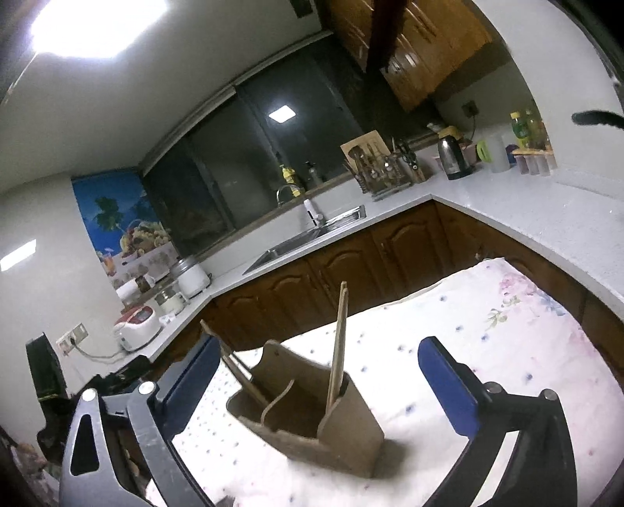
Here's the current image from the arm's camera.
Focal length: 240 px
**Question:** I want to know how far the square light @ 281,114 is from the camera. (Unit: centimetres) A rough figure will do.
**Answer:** 151 centimetres, roughly.

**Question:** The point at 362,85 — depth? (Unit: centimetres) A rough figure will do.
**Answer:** The depth is 133 centimetres.

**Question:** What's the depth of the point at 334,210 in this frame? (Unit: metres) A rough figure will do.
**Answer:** The point at 334,210 sits about 1.57 metres away.

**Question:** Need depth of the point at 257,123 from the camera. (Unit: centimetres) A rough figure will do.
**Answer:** The camera is 155 centimetres from the point at 257,123.

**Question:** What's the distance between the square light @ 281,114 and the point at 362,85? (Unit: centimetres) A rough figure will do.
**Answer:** I get 64 centimetres.

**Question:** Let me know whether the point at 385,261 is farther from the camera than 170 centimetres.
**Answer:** Nope

